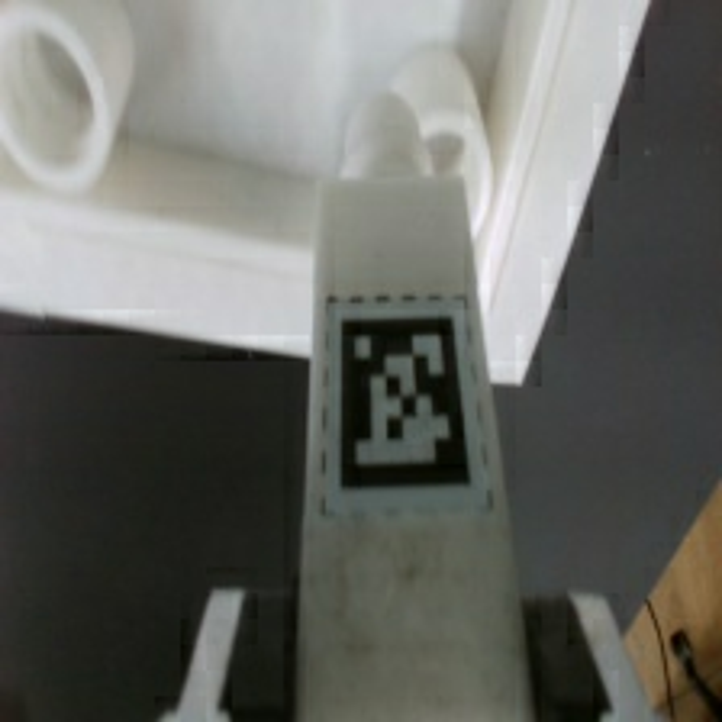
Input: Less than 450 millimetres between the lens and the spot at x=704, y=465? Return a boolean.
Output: True
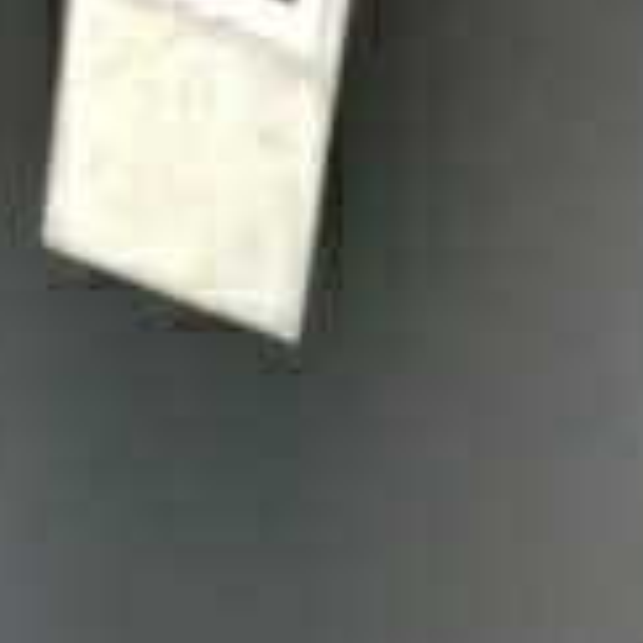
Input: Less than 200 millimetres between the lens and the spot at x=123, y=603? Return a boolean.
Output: True
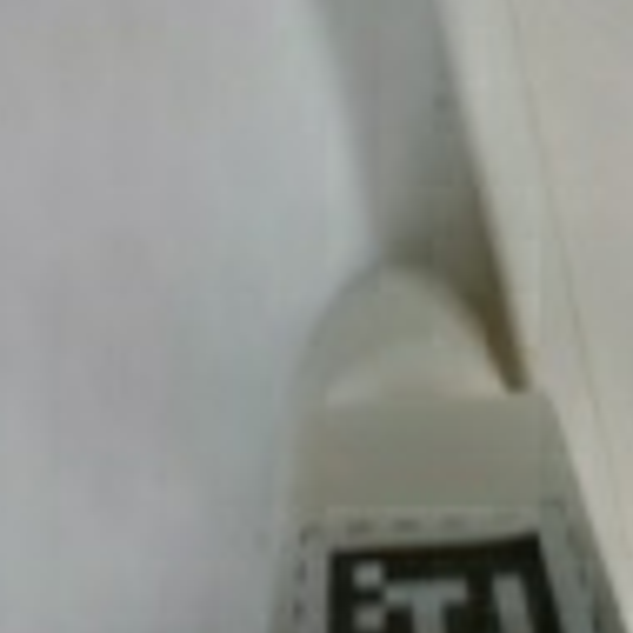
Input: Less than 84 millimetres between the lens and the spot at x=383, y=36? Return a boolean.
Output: False
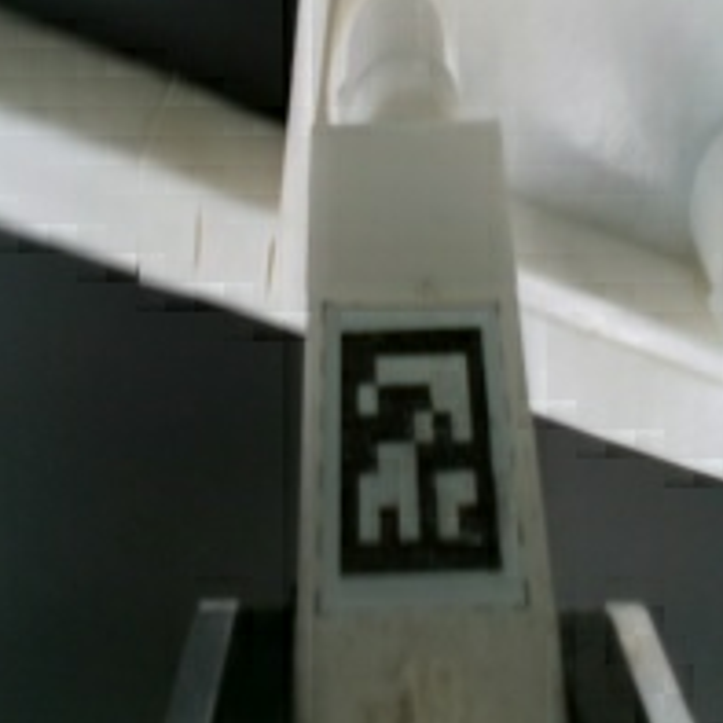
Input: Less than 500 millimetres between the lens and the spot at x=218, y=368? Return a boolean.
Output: True
